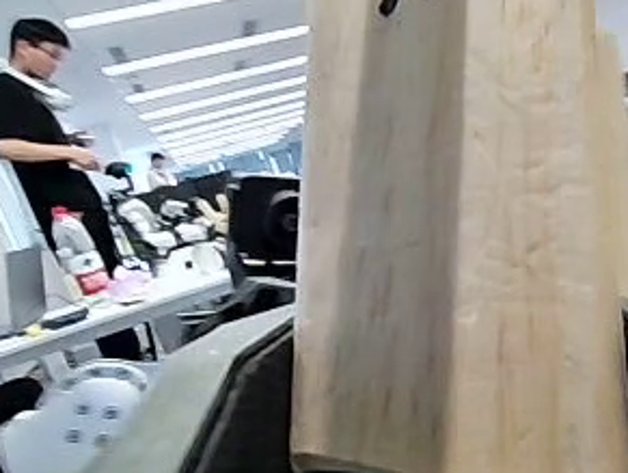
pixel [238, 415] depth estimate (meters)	0.073
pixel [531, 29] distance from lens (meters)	0.087
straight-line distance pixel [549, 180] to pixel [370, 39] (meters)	0.033
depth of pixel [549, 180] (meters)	0.080
